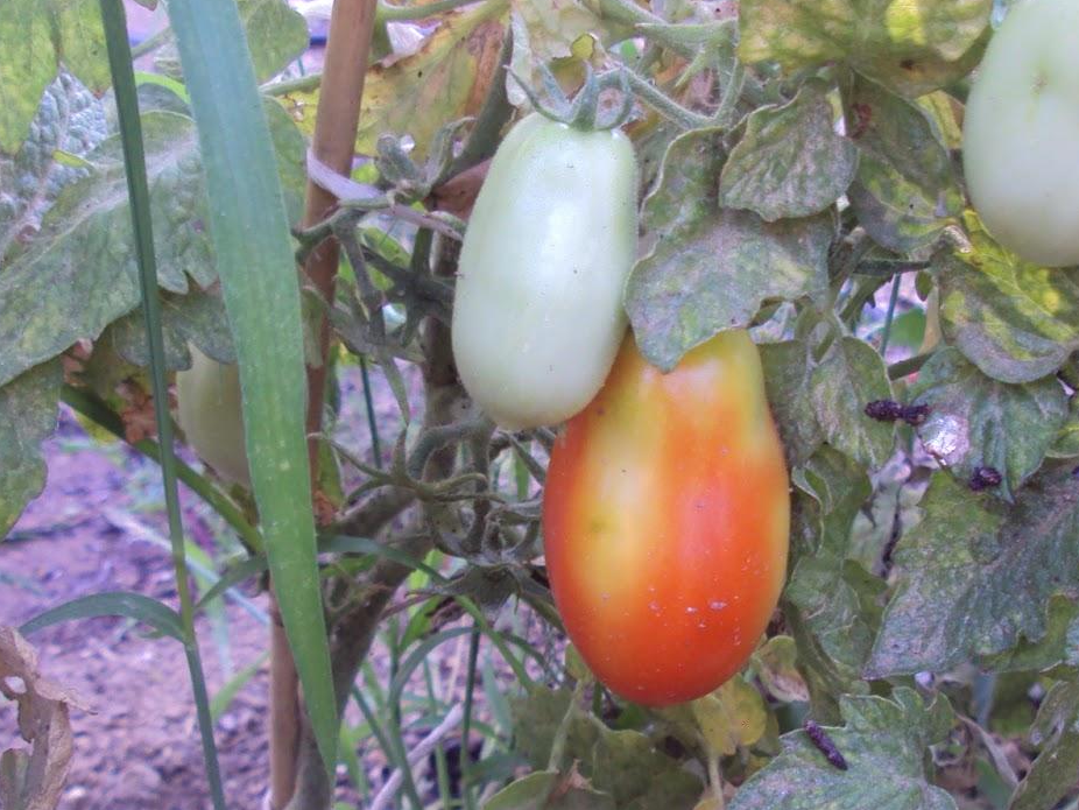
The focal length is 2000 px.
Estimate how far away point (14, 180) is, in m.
0.456
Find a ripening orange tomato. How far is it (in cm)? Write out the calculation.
Pixel: (671, 520)
Edge pixels: (648, 703), (690, 352)
Span in pixels = √((690 - 648)² + (703 - 352)²) = 354 px
Physical span ≈ 7.2 cm
Distance = focal length · physical span / span in pixels = 2000 · 7.2 / 354 = 40.7 cm
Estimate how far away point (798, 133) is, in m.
0.378
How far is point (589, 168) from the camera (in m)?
0.384
